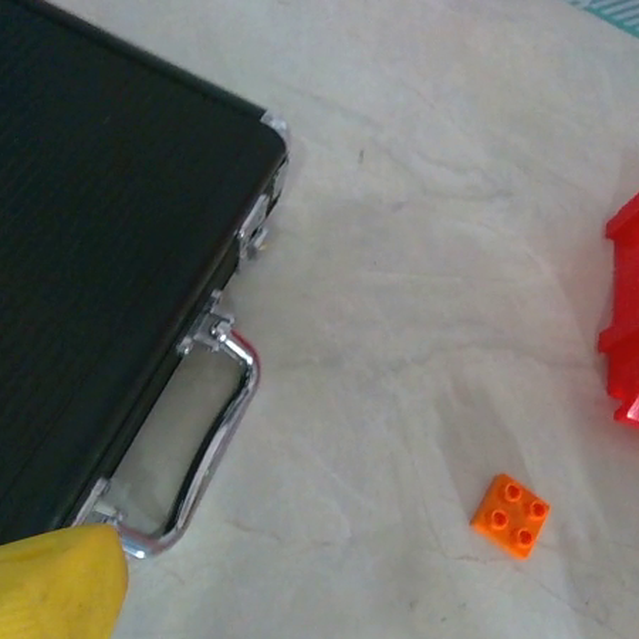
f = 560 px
To bring the black case at (111, 173) to the orange lego at (511, 514), should the robot move it toward the left or the right side of the image?
a) left
b) right
b
To be placed on the orange lego at (511, 514), does the black case at (111, 173) have to go down or up in the frame?
a) down
b) up
a
Would the fingertips stop short of the black case at (111, 173) with the gripper advancing 7cm?
a) No
b) Yes
b
